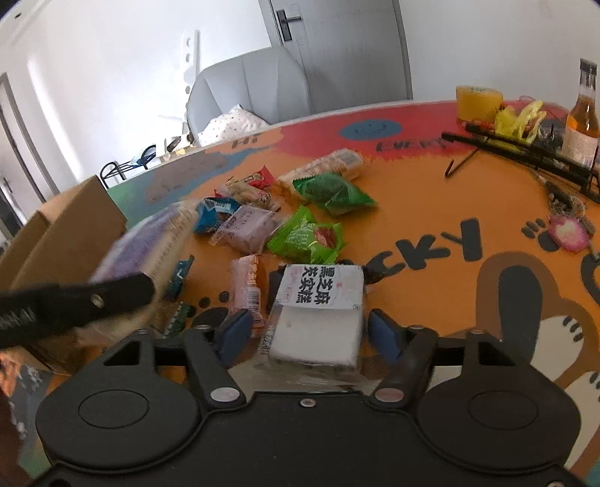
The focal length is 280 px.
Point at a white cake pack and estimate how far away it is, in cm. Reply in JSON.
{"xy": [319, 314], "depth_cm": 15.2}
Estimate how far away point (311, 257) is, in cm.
19.6
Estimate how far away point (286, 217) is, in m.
0.242
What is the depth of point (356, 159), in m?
0.279
